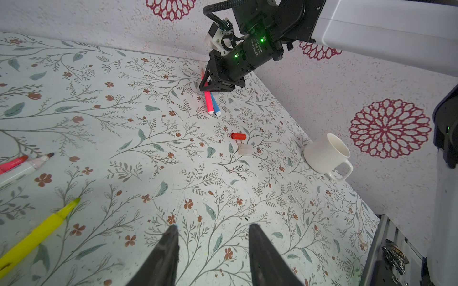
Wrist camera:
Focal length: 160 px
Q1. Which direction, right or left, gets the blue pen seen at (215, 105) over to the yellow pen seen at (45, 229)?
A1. Left

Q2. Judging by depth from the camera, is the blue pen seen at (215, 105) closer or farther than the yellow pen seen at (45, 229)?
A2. Farther

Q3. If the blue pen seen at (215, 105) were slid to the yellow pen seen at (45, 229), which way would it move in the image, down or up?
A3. Down

